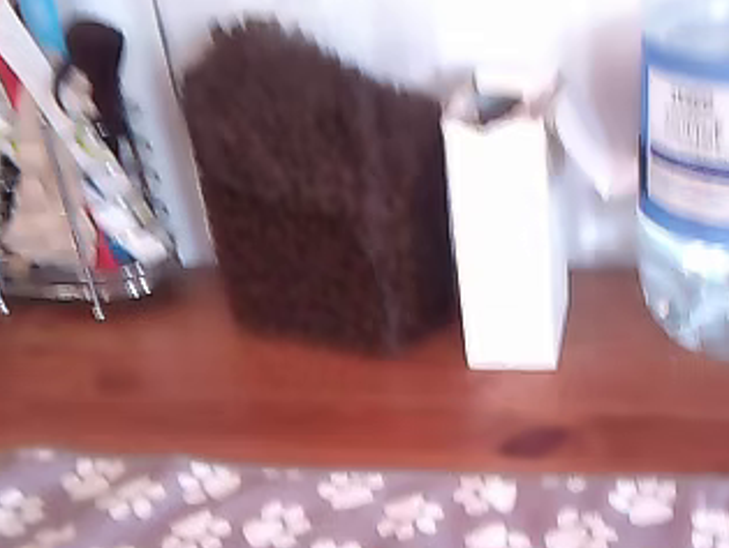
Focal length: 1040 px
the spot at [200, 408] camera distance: 614 millimetres.
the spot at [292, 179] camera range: 622 millimetres.
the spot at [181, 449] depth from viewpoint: 574 millimetres.
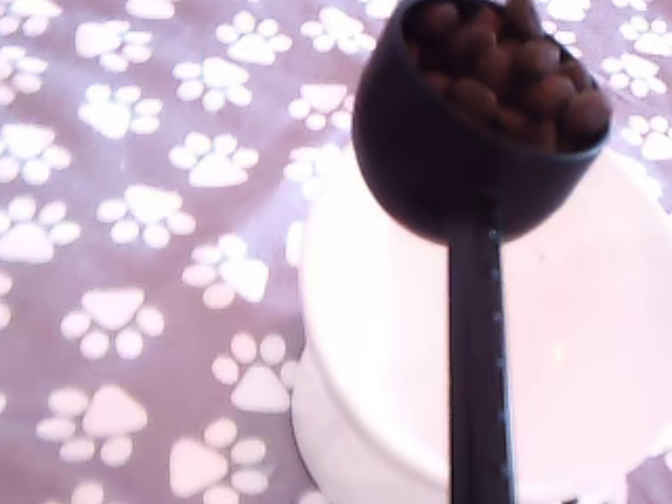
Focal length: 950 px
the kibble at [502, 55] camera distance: 176 millimetres.
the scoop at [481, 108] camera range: 168 millimetres.
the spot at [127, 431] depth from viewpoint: 320 millimetres.
